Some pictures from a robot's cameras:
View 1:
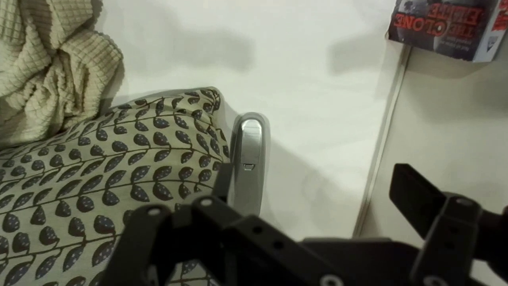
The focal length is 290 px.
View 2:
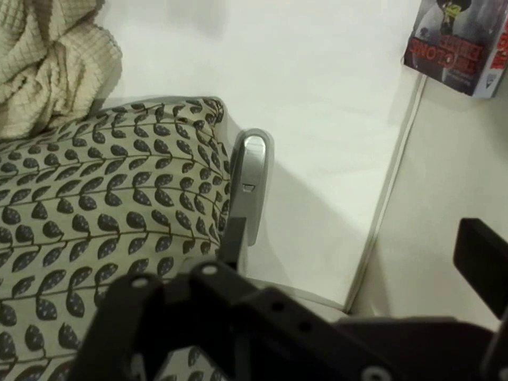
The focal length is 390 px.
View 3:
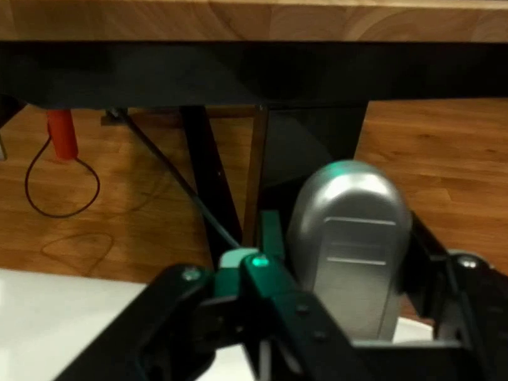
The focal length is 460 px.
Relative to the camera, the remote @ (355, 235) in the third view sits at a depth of 14 centimetres.
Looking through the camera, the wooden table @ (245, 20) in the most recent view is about 35 centimetres away.
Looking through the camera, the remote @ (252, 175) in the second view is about 48 centimetres away.
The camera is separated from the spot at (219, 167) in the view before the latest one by 42 centimetres.
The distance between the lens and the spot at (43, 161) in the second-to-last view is 38 centimetres.
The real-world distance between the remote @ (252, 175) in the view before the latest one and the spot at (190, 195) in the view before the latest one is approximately 13 centimetres.
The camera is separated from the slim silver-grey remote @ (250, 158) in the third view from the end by 39 centimetres.
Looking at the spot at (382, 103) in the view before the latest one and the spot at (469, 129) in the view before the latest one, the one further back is the spot at (382, 103) in the view before the latest one.
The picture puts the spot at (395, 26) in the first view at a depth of 33 centimetres.
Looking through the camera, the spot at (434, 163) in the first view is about 34 centimetres away.
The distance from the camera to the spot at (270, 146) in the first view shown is 41 centimetres.
